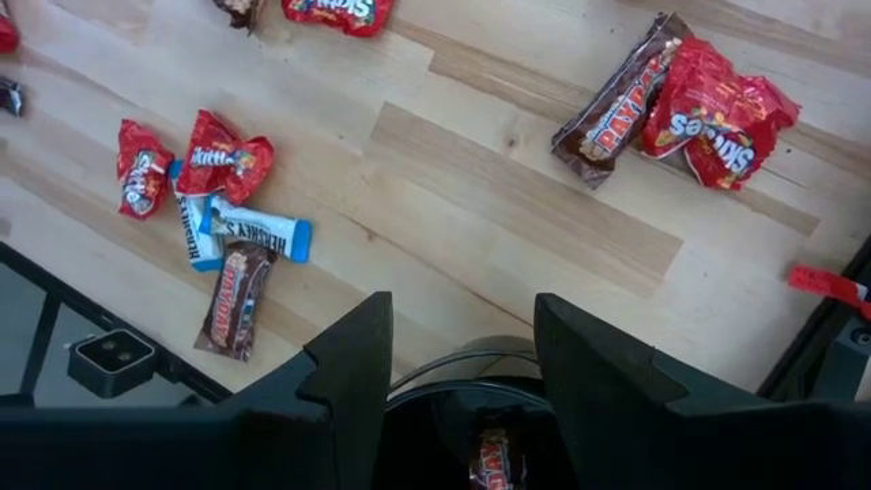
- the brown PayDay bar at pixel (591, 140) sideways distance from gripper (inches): right 3.3
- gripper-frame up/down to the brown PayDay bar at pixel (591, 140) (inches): up 0.7
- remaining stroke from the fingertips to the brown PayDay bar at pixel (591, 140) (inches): 6.8
